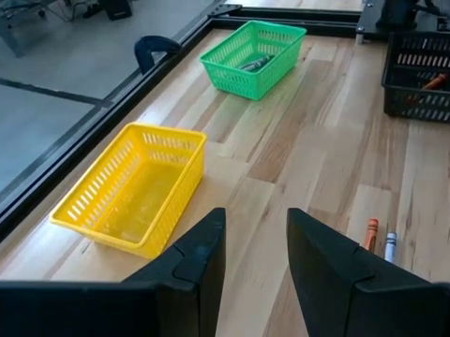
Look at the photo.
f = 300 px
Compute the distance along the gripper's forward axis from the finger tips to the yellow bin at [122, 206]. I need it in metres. Approx. 0.231 meters.
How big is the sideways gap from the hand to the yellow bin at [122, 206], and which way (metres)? Probably 0.142 meters left.
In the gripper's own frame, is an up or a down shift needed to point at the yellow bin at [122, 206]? Shift down.
